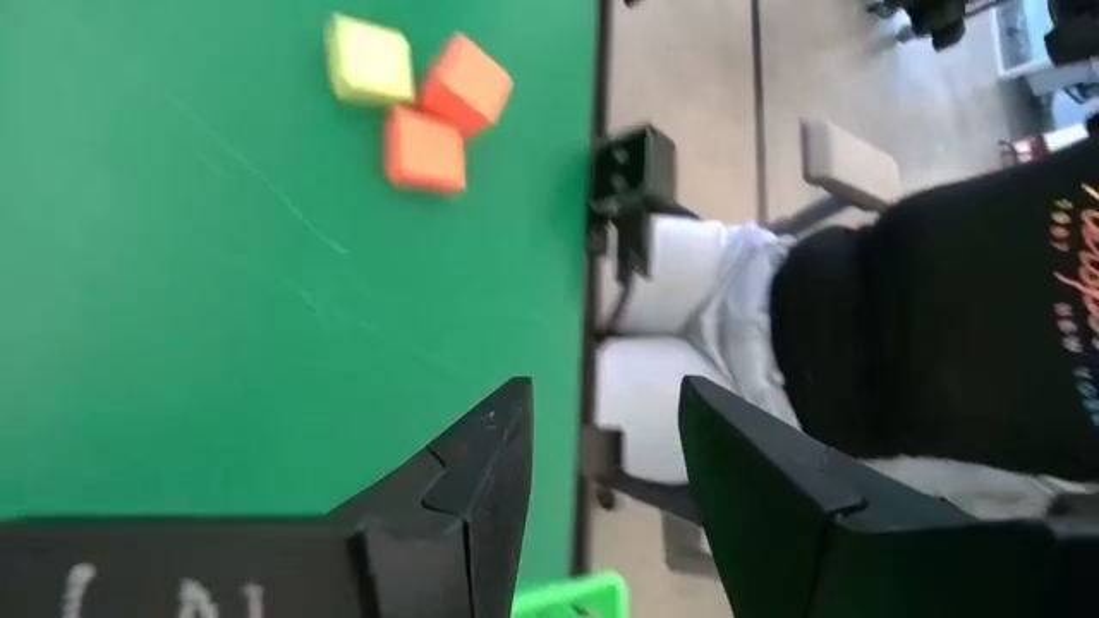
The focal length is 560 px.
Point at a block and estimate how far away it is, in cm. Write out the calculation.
Pixel: (467, 88)
Edges: (434, 65), (502, 111)
Span in pixels = √((502 − 434)² + (111 − 65)²) = 82 px
Physical span ≈ 3.6 cm
Depth = focal length × physical span / span in pixels = 560 × 3.6 / 82 = 24.6 cm
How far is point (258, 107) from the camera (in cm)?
21.3
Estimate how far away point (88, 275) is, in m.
0.173
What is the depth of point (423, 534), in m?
0.048
